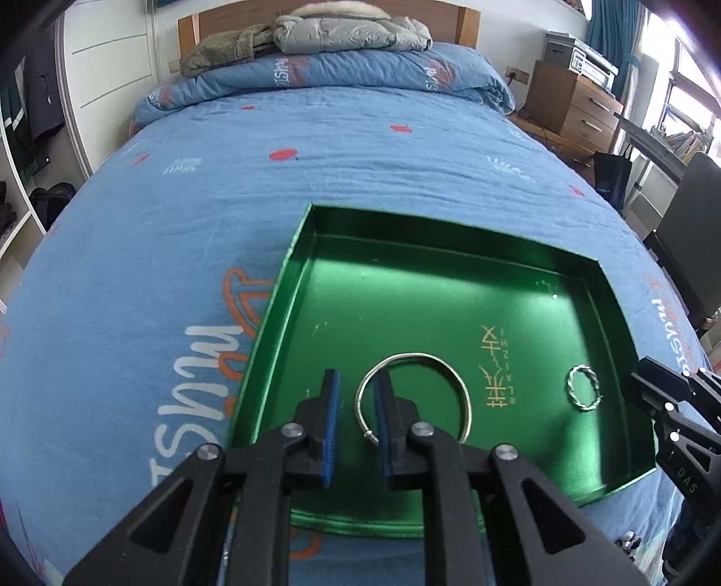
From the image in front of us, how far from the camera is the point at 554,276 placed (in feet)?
0.750

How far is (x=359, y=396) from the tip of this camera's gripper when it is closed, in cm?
2.8

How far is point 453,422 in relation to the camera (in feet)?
0.489

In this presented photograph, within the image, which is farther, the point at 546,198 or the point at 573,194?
the point at 573,194

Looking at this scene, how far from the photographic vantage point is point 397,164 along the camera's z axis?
348 mm

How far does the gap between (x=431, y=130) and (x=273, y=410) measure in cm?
56.9

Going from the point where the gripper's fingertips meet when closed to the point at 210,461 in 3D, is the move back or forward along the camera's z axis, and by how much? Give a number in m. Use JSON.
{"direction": "back", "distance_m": 0.070}

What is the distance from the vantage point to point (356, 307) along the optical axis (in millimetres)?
197

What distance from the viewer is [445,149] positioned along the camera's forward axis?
16.12 inches

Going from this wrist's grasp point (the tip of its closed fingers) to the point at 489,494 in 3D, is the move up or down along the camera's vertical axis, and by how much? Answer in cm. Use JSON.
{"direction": "down", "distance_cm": 2.1}

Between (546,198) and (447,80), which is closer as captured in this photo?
(546,198)

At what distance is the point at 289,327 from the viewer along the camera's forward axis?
0.182 meters

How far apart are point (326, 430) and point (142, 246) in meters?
0.296

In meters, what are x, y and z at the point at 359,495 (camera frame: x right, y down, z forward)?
(0.001, 0.103, 0.123)

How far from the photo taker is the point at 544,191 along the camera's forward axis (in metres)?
0.367

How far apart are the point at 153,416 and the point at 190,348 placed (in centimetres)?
5.8

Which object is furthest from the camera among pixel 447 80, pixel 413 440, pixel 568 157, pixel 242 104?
pixel 568 157

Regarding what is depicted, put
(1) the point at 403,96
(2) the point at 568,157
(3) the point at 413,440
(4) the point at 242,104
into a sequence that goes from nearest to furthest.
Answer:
(3) the point at 413,440
(4) the point at 242,104
(1) the point at 403,96
(2) the point at 568,157

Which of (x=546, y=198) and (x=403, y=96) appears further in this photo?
(x=403, y=96)

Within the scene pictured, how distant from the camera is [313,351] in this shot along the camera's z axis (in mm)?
175

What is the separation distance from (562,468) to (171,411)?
0.267 m

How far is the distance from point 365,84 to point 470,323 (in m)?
0.971

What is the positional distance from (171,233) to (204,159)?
0.661ft

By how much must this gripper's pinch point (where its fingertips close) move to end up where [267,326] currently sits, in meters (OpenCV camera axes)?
(-0.051, -0.022, 0.022)

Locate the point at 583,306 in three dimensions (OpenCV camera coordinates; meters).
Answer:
(0.230, 0.003, 0.211)

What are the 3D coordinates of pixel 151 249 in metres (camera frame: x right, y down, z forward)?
(-0.219, -0.057, 0.232)

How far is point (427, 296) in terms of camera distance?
8.11 inches
